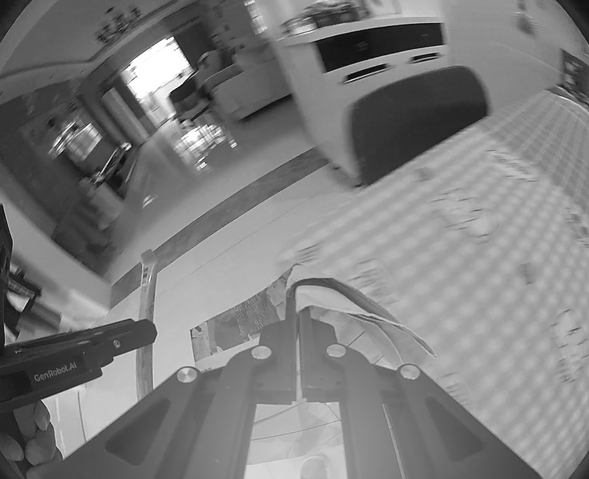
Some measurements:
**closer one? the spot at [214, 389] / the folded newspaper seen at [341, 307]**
The spot at [214, 389]

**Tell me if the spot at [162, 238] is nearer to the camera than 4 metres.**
Yes

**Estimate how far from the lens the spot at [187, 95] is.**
2.32 metres

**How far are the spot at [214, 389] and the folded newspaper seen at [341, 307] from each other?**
0.08 metres

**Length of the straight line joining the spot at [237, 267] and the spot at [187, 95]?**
2.41 metres

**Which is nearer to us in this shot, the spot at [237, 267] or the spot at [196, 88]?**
The spot at [237, 267]

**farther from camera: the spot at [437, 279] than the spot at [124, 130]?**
No

